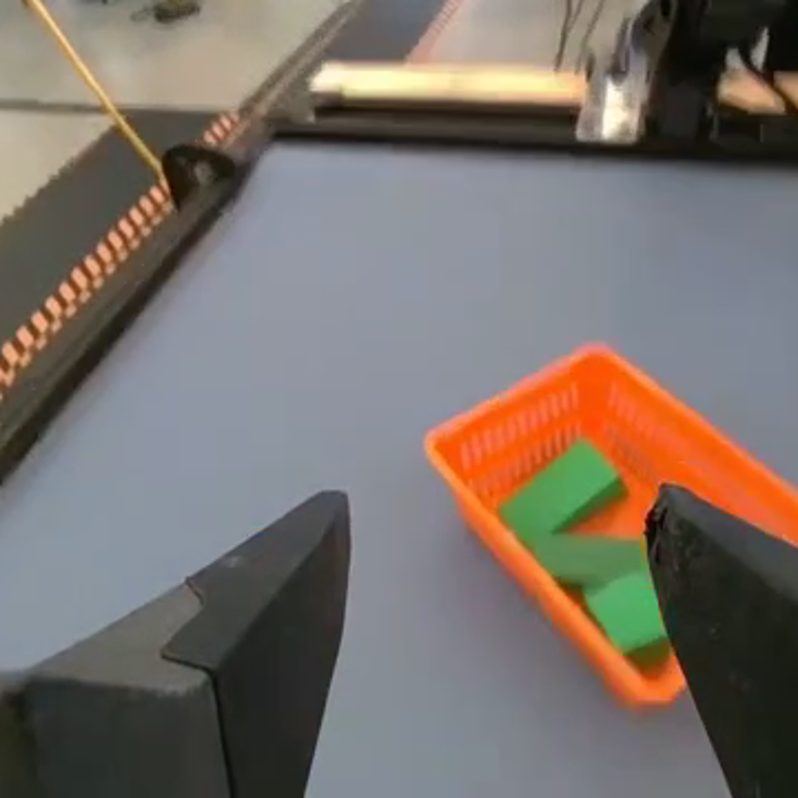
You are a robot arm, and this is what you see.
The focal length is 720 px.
<question>Straight-line from the fingertips, is the orange tray seen at column 588, row 397 at most 20 cm away? (yes/no)</question>
<answer>no</answer>
<question>Which way along the left-right axis of the frame is the block seen at column 577, row 486 from the hand?</question>
<answer>right</answer>
